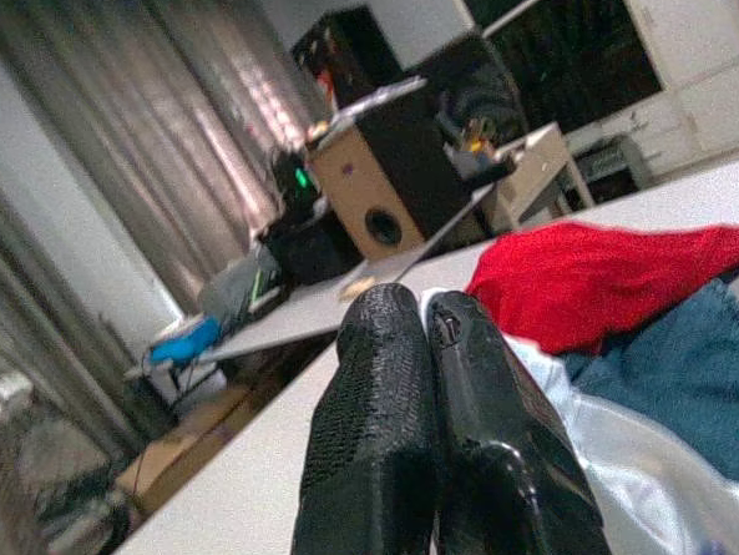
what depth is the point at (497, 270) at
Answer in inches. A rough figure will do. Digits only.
20
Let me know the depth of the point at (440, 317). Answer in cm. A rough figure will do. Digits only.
8
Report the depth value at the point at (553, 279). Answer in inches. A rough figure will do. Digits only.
18
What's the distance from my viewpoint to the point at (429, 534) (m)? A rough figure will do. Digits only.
0.06
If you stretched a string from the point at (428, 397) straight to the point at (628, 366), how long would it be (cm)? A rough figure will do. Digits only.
41
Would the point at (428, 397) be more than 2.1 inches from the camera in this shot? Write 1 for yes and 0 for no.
1
